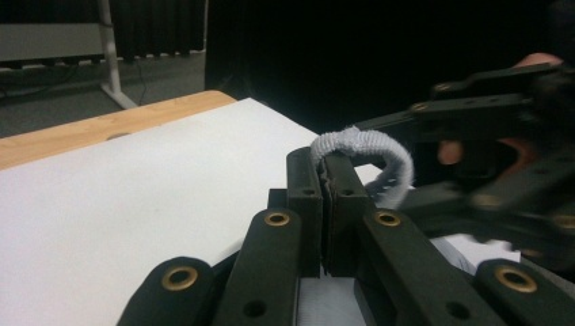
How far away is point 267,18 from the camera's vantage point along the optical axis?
47.29 inches

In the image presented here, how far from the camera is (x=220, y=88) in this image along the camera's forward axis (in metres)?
1.528

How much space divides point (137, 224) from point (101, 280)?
6.3 centimetres

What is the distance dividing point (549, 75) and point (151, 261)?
30.9cm

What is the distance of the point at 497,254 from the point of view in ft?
1.222

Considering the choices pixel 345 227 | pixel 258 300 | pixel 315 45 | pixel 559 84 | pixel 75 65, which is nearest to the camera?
pixel 258 300

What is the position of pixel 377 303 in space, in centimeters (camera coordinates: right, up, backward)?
(2.1, -3.2, -6.8)

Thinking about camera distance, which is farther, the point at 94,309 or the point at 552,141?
the point at 94,309

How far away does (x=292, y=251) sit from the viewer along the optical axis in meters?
0.061

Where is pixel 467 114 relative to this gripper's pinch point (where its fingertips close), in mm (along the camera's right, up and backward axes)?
(78, 31, -29)

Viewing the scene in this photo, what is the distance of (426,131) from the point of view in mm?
151

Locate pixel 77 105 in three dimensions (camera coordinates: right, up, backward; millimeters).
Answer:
(-1109, 310, -1545)

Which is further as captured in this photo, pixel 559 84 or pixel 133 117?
pixel 133 117

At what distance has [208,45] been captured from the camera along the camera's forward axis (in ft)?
4.576

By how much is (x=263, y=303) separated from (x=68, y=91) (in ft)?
6.671

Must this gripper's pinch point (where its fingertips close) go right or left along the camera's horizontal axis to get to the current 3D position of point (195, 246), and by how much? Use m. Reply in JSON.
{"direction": "left", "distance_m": 0.100}

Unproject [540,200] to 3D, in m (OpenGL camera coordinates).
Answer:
(0.091, -0.013, -0.105)

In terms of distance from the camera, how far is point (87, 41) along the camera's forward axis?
1.472 m

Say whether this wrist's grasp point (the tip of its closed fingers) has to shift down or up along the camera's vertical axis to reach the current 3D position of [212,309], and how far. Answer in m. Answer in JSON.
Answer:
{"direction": "down", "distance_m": 0.020}

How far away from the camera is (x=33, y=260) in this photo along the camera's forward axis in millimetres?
247

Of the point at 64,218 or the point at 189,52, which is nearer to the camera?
the point at 64,218

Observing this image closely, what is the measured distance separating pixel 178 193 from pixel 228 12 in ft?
3.919

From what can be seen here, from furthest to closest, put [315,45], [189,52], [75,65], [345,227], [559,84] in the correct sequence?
[189,52] → [75,65] → [315,45] → [559,84] → [345,227]

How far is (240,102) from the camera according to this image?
0.565 meters

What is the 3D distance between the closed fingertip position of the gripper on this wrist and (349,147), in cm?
2.0

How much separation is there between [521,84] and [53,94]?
2.017 metres

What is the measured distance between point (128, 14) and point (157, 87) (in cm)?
52.6
